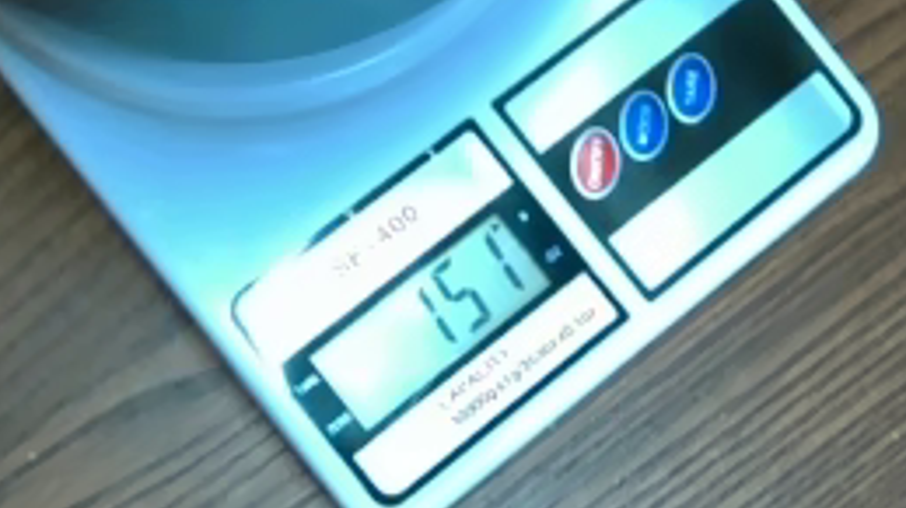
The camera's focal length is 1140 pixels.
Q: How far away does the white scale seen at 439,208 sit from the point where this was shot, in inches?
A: 9.7 inches
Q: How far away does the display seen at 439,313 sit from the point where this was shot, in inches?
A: 9.6 inches
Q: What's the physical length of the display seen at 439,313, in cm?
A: 5.1 centimeters
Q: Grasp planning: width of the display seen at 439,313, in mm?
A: 21 millimeters
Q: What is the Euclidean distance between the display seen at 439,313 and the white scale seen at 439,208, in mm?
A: 23 millimeters
